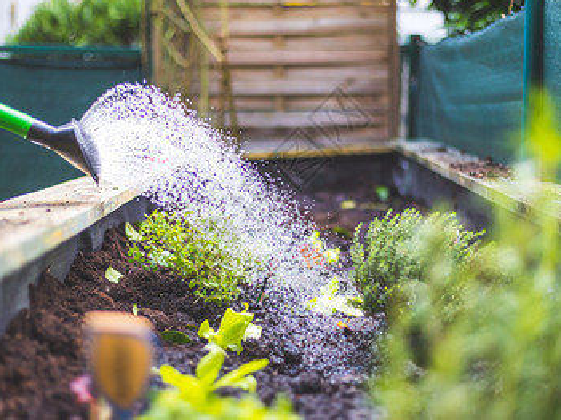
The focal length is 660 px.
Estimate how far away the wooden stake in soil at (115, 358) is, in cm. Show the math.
Endpoints: (110, 311), (119, 417)
Physical size: about 15.7 cm
Apparent size = sqrt((119 - 110)^2 + (417 - 311)^2) = 106 px
Depth = focal length * physical size / apparent size = 660 * 15.7 / 106 = 97.8 cm
